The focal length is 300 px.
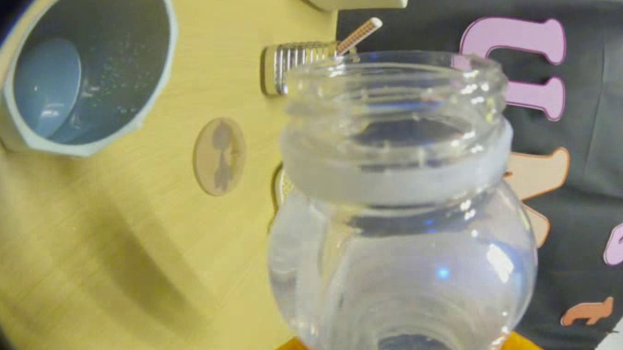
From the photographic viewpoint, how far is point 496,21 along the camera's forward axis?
0.604 metres

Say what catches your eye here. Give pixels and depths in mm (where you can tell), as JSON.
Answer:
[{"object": "grey cup", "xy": [87, 65]}, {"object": "clear uncapped bottle", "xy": [402, 227]}, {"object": "small round wooden coaster", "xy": [219, 156], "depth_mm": 322}, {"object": "wooden table", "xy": [92, 273]}]

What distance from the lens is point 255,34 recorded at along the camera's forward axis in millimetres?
351

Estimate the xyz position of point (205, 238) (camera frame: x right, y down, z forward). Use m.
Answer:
(-0.115, 0.070, 0.301)

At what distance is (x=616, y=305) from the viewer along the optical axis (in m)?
0.617

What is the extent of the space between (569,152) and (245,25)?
840mm

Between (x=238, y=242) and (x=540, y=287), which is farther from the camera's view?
(x=540, y=287)

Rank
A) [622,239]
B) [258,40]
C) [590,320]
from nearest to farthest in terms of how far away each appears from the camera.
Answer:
[258,40], [622,239], [590,320]

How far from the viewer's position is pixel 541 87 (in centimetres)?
59.9

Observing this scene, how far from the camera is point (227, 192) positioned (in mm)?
334

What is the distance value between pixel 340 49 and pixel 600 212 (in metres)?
0.919

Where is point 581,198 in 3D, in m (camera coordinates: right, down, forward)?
(0.768, 0.063, 0.615)

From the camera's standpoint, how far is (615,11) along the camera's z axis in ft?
1.382

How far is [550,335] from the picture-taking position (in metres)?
0.750

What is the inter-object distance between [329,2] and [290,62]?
0.612 feet

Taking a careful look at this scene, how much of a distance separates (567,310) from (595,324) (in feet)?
0.795

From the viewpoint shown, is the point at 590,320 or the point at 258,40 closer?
the point at 258,40

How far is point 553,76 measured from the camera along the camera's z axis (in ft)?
1.898
